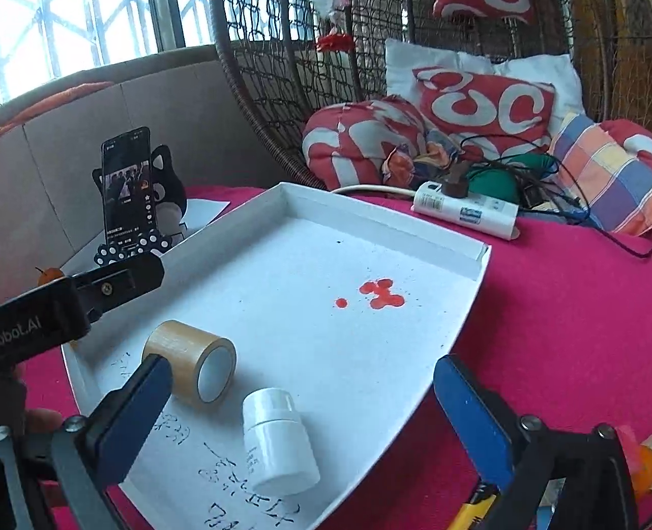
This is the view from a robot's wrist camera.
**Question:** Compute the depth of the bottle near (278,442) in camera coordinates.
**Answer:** 139 millimeters

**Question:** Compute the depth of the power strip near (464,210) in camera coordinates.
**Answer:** 320 millimeters

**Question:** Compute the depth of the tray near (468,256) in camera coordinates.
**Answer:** 260 millimeters

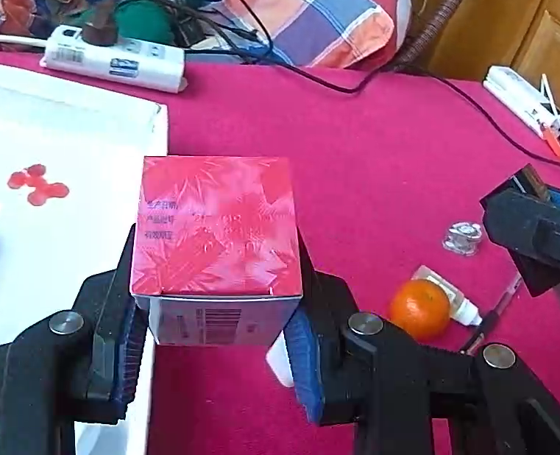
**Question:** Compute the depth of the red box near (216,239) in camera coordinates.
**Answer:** 85 millimeters

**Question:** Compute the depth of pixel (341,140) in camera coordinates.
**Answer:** 422 millimeters

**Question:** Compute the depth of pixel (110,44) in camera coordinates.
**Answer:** 350 millimeters

